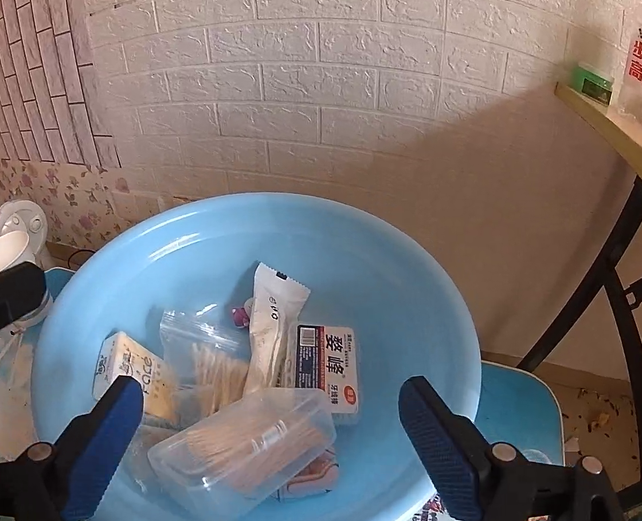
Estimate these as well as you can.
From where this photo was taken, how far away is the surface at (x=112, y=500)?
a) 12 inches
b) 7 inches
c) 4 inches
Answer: c) 4 inches
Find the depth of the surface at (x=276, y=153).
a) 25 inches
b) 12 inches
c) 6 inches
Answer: a) 25 inches
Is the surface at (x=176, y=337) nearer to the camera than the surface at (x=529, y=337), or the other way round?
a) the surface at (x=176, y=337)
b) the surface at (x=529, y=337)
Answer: a) the surface at (x=176, y=337)
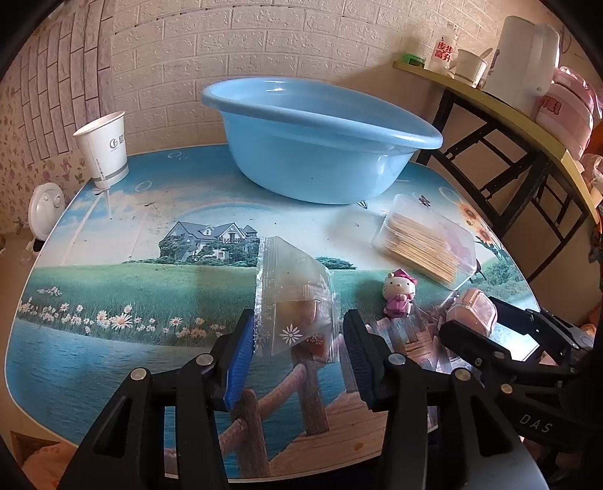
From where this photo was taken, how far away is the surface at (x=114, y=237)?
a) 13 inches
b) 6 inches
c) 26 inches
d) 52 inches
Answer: b) 6 inches
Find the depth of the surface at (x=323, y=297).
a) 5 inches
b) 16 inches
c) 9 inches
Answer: a) 5 inches
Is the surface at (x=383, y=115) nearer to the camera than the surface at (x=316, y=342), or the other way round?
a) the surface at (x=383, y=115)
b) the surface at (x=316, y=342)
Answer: b) the surface at (x=316, y=342)
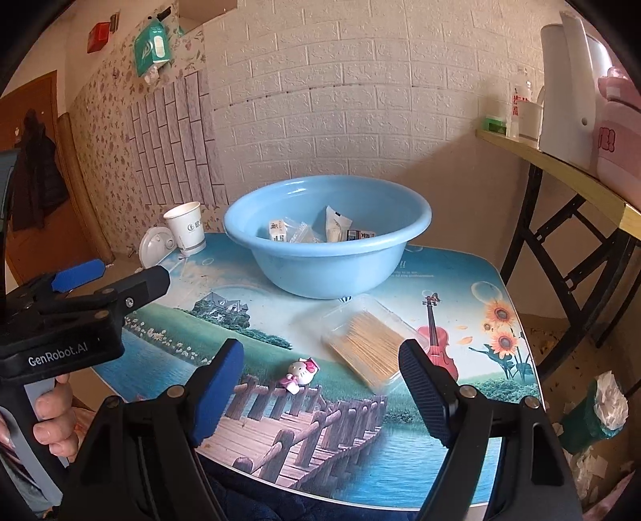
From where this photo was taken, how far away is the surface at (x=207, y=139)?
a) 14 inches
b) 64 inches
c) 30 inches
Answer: c) 30 inches
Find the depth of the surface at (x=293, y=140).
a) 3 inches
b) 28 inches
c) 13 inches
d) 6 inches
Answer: b) 28 inches
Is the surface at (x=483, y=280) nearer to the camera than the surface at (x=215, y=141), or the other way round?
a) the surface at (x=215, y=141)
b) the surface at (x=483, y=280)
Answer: b) the surface at (x=483, y=280)
